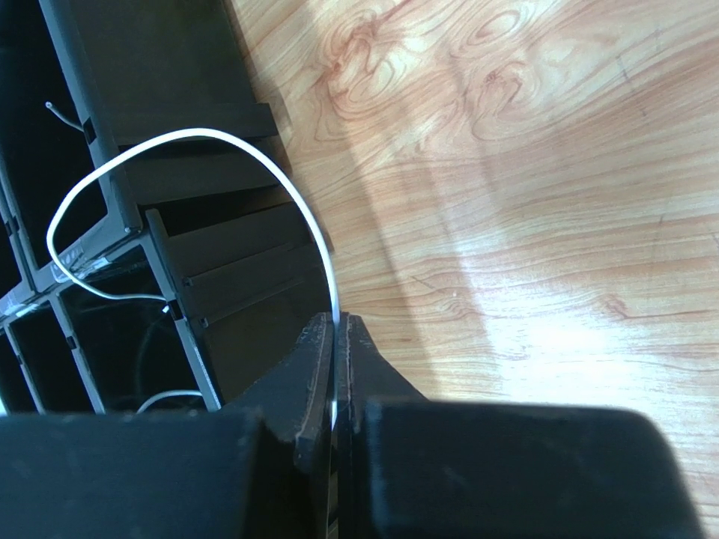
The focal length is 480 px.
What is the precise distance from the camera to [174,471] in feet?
0.10

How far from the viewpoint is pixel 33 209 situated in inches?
8.71

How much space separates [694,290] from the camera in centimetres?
13.6

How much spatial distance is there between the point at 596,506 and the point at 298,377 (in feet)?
0.22

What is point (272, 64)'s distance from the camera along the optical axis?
203mm

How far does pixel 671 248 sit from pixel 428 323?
3.41 inches

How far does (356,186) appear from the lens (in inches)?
7.71

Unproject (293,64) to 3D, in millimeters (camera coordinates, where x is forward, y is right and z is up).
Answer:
(197, -27, 84)

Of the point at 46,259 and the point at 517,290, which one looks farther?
the point at 46,259

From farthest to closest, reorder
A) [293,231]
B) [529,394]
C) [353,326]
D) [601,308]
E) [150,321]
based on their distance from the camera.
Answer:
[150,321] → [293,231] → [529,394] → [601,308] → [353,326]

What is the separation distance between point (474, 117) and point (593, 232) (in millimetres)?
51

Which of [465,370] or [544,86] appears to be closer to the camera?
[544,86]

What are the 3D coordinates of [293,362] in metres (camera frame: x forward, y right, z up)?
(0.100, -0.014, -0.019)

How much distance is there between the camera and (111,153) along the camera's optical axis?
0.15 meters

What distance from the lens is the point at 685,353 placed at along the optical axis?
0.466ft

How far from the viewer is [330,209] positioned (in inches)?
8.19

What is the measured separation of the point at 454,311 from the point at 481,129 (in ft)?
0.22
